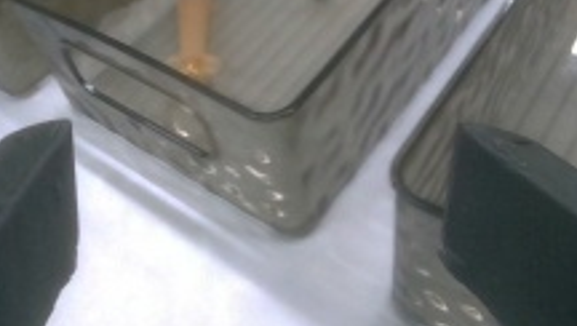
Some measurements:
Relative to the camera, point (209, 132) sits at a depth of 20.3 centimetres.
The straight-line distance between point (25, 118) and point (209, 132) is 14.2 centimetres.
Relative to the camera, point (100, 134) sits at a depth of 27.9 centimetres.
Point (455, 25) is more remote from the camera than point (244, 113) by 9.9 centimetres.
The straight-line distance between point (84, 20) and point (455, 25) is 18.2 centimetres.
The straight-line distance between point (231, 76) and point (244, 113) is 11.8 centimetres.
